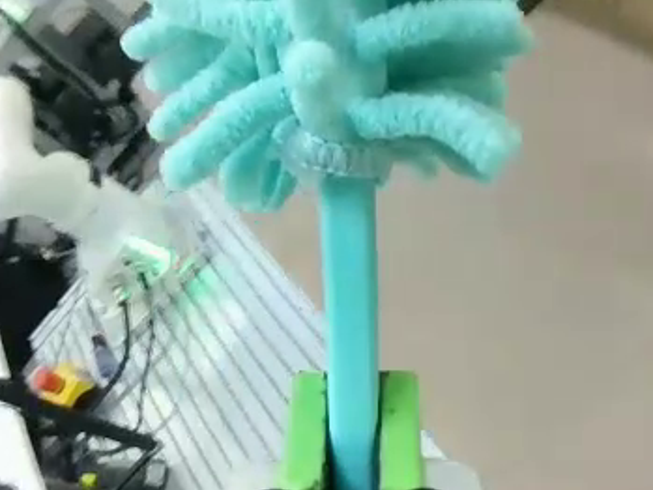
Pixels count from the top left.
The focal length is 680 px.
### Estimate how far from the lens the spot at pixel <648, 70> is. I need it in mm.
623 mm.

### depth of the spot at pixel <420, 360>
I need it in mm.
631 mm.

### In this picture, how far from the camera is the spot at pixel <161, 352>? I need it in mm.
1024 mm.

### How far is the spot at pixel <161, 352> located from the spot at pixel <268, 128>? I need it in mm.
970 mm.

